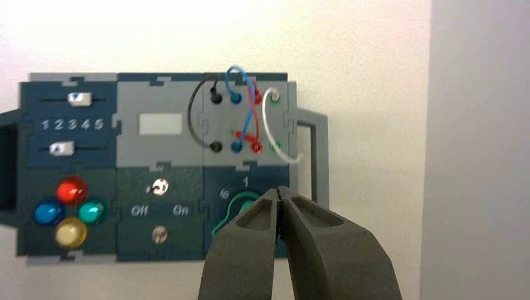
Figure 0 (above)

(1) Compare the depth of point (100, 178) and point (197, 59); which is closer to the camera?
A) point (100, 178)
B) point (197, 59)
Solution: A
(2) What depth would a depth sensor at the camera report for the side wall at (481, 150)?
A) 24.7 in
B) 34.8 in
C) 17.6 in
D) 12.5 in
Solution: D
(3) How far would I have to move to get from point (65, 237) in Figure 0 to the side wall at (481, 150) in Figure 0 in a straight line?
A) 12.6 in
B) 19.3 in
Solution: B
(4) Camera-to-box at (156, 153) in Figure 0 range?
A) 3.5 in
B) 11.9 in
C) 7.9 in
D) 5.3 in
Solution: B
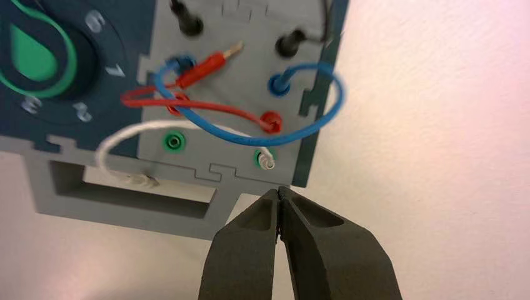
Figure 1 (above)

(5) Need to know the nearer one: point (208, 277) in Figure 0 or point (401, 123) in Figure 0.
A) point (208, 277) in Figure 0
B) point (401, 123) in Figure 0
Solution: A
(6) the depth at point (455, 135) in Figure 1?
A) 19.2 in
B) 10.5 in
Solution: B
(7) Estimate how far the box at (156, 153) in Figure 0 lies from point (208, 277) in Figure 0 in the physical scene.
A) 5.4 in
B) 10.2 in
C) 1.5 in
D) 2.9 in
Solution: B
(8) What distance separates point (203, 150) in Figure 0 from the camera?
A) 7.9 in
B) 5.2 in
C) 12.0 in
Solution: C
